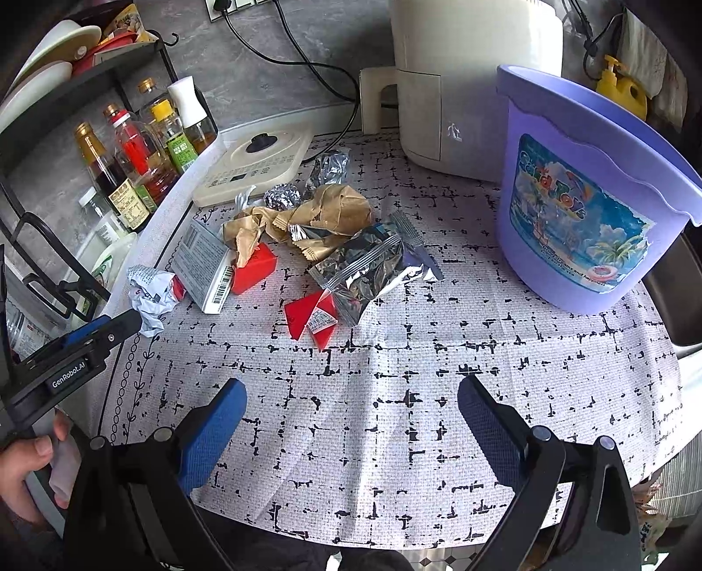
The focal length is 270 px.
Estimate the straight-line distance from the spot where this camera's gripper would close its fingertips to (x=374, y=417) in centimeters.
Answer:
5.8

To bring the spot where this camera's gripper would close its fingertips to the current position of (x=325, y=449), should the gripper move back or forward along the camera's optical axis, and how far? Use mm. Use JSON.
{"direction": "forward", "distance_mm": 33}

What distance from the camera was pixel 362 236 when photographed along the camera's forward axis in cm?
21.8

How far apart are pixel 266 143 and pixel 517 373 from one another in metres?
0.458

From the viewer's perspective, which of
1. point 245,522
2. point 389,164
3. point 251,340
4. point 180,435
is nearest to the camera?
point 180,435

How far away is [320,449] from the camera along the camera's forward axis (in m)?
0.162

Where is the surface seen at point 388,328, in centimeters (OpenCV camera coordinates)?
(2.8, 2.1, 20.4)

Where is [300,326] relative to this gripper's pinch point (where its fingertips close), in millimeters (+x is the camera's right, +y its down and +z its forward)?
(-35, -20, 52)

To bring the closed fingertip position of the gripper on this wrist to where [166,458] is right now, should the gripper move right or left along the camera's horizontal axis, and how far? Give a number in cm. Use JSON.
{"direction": "left", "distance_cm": 5.4}

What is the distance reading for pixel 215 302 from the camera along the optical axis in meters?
0.226

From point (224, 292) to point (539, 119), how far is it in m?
0.274

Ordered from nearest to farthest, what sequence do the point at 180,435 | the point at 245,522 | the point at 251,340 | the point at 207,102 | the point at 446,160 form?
the point at 180,435
the point at 245,522
the point at 251,340
the point at 446,160
the point at 207,102

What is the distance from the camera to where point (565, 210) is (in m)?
0.119

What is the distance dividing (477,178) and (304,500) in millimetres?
365

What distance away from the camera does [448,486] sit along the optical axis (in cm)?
13.4

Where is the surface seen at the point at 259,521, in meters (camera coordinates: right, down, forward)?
(-0.064, 0.153, 0.134)

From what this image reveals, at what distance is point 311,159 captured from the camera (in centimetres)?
35.9

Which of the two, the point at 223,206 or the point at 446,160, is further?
the point at 223,206

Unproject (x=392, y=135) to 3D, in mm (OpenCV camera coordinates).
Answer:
(69, -280, 391)

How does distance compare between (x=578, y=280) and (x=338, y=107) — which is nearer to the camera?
(x=578, y=280)

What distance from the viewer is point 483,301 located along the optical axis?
0.203 m

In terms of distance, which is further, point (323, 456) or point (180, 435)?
point (323, 456)

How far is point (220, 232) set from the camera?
25.5cm

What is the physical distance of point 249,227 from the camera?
20.7 centimetres

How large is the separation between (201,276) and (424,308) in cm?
20.2

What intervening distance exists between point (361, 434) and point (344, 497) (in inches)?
1.81

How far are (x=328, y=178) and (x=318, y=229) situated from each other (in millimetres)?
67
